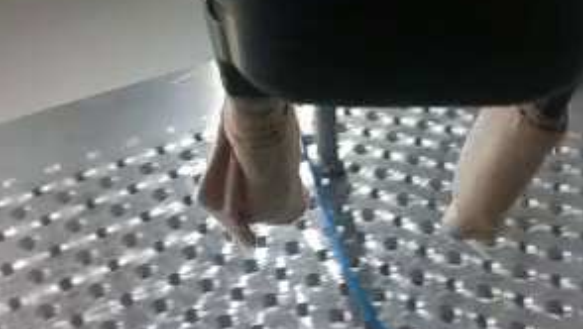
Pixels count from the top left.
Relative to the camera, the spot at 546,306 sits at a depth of 23.8 cm.
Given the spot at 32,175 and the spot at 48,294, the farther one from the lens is the spot at 32,175.
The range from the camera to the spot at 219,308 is 24.7 cm.
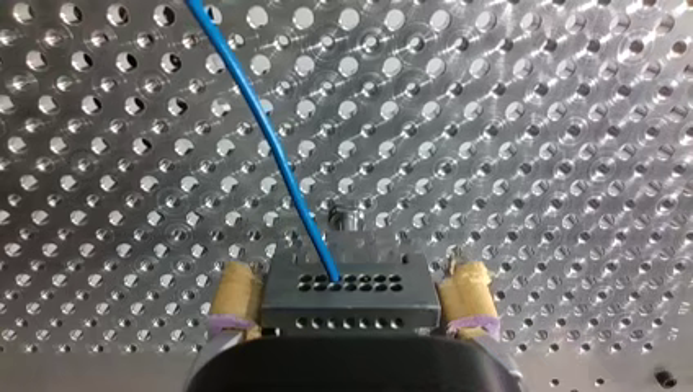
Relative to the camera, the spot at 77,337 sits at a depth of 29.4 cm.
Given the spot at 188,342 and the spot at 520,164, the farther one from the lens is the spot at 188,342.
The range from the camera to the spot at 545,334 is 30.8 cm.
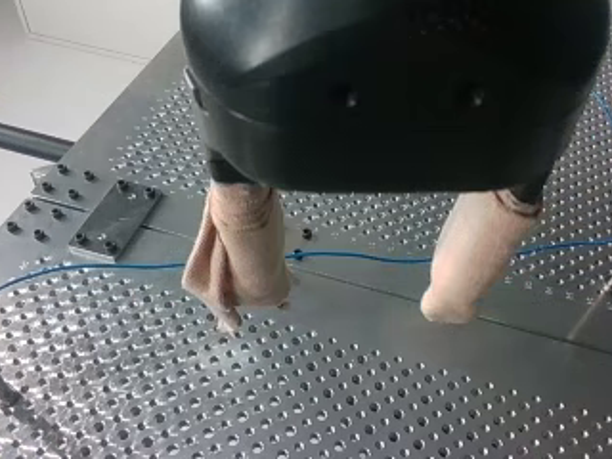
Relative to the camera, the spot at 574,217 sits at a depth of 63.5 cm.
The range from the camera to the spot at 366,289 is 54.8 cm.
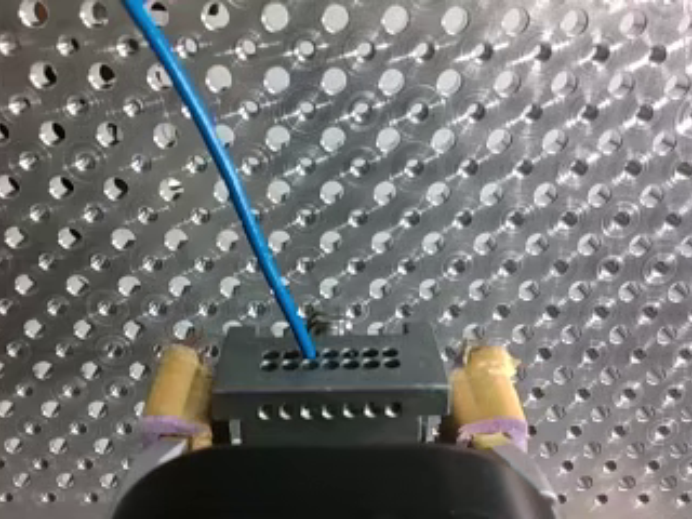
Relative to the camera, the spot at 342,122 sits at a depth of 23.7 cm.
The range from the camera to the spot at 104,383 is 27.4 cm.
